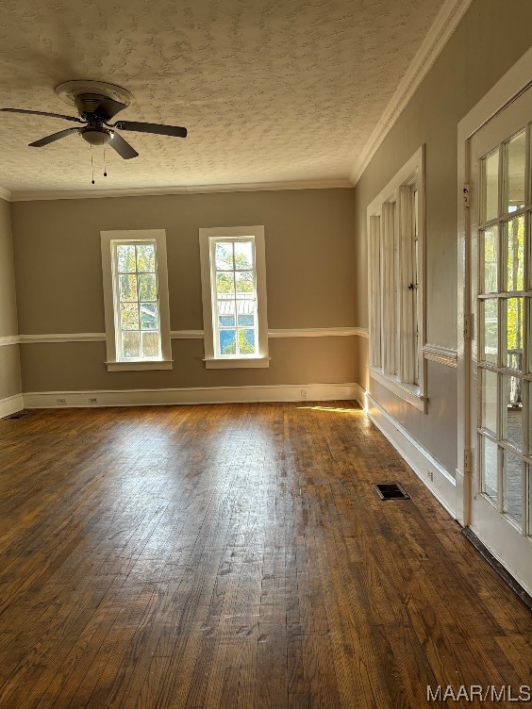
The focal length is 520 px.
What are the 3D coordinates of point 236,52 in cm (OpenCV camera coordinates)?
(-19, -191, 326)

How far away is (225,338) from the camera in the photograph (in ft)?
23.4

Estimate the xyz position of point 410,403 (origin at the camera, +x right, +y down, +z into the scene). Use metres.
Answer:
(1.11, 0.38, 3.96)

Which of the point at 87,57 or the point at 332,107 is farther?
the point at 332,107

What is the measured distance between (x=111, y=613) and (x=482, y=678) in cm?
140

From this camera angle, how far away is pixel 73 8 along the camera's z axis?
9.05ft

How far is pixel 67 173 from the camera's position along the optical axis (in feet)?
19.8

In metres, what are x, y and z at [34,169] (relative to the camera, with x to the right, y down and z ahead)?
(-2.60, -2.08, 5.78)

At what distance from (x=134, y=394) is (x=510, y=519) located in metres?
5.66

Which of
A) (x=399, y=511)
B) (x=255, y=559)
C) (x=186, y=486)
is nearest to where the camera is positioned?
(x=255, y=559)

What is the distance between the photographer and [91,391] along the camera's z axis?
7161mm

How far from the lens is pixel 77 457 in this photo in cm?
459

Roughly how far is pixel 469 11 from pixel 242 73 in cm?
153

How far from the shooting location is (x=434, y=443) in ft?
11.1

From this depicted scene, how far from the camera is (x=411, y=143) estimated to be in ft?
12.4

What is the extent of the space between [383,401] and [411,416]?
1181 mm

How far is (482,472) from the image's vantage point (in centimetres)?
261

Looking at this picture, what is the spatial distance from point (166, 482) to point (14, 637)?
1.86 m

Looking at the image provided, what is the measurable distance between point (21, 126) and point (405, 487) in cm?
429

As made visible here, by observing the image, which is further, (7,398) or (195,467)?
(7,398)

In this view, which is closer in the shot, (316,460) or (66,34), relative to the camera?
(66,34)

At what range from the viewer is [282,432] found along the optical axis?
5.30m

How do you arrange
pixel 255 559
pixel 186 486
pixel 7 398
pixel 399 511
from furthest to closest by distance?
pixel 7 398 → pixel 186 486 → pixel 399 511 → pixel 255 559
